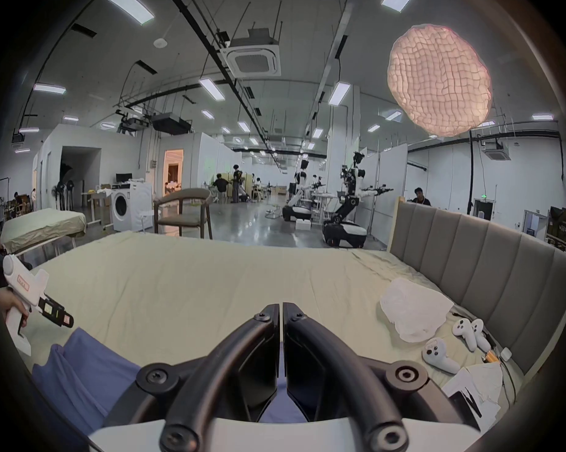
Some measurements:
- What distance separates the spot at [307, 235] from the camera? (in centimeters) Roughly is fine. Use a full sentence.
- The camera sees the spot at [307, 235] at a depth of 319 cm.
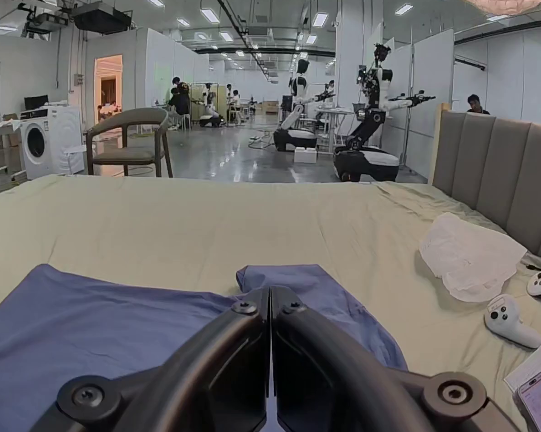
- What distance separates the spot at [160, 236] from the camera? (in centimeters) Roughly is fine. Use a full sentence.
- The camera sees the spot at [160, 236] at a depth of 61 cm.
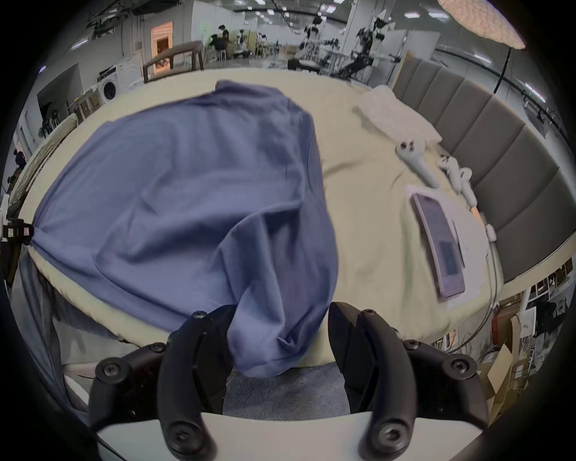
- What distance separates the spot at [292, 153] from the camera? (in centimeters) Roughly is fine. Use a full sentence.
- The camera sees the spot at [292, 153] at a depth of 21 cm.
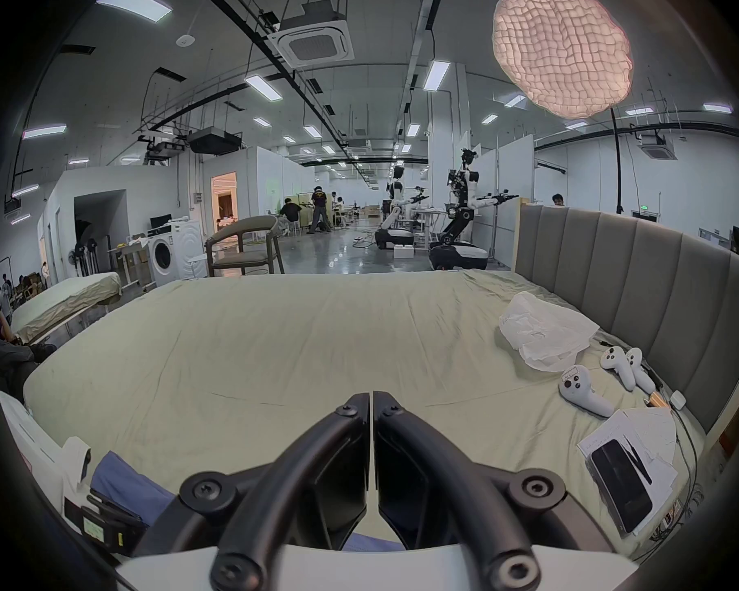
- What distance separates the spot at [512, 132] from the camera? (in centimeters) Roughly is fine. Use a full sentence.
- The camera sees the spot at [512, 132] at a depth of 626 cm.
